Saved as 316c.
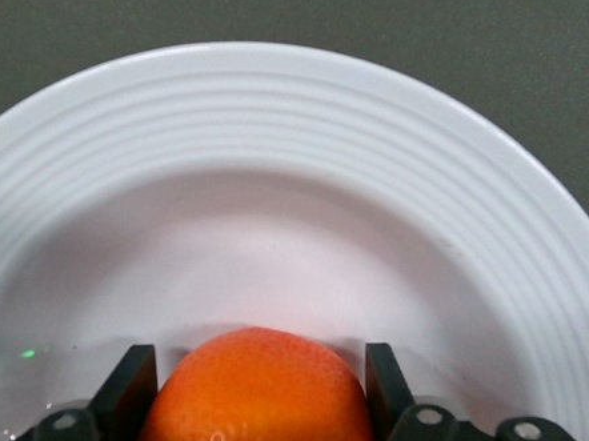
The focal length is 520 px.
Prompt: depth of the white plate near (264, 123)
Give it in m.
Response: 0.135

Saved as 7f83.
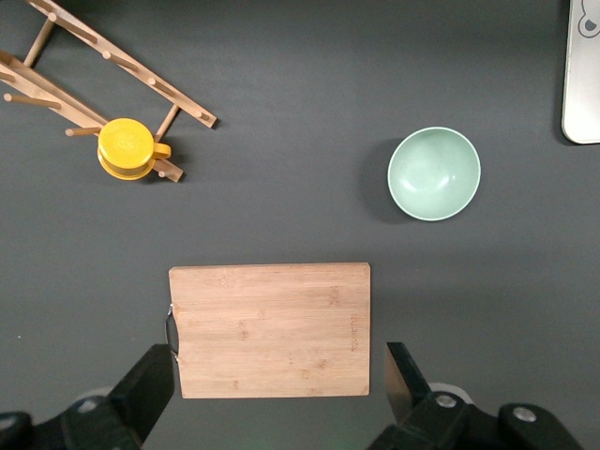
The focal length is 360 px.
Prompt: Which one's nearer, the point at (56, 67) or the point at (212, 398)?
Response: point at (56, 67)

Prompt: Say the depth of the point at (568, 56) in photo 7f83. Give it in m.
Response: 0.544

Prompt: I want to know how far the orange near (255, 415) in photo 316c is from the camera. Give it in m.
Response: 0.122

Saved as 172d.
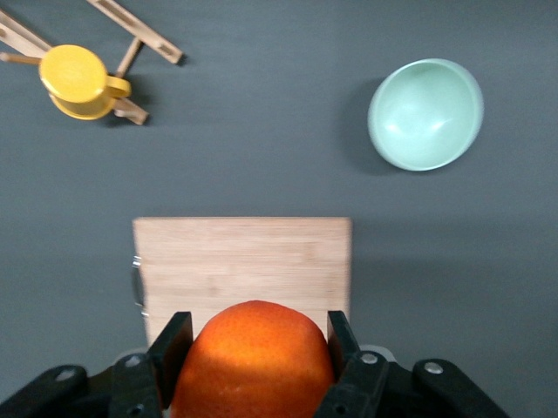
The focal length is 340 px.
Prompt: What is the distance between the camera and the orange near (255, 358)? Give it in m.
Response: 0.119

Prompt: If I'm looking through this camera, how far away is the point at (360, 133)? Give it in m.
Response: 0.486

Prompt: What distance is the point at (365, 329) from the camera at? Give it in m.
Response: 0.555

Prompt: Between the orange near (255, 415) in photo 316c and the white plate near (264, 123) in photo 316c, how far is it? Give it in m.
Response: 0.072

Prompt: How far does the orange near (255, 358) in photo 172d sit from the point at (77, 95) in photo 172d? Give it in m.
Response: 0.401

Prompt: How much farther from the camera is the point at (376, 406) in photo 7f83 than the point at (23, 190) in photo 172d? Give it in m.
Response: 0.117

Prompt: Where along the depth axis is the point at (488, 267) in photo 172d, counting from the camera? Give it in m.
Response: 0.518

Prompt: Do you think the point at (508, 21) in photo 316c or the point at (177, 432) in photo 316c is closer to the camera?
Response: point at (177, 432) in photo 316c

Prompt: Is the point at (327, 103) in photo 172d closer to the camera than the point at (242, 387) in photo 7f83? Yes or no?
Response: Yes.

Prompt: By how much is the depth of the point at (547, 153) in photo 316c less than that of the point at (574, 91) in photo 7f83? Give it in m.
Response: 0.393

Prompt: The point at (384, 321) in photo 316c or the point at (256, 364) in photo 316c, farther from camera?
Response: point at (384, 321) in photo 316c

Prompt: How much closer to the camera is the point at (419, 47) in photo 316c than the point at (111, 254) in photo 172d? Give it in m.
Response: 0.398

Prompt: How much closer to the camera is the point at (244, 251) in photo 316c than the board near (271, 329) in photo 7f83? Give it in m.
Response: 0.458

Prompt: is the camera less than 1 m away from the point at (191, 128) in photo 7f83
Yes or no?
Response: Yes.

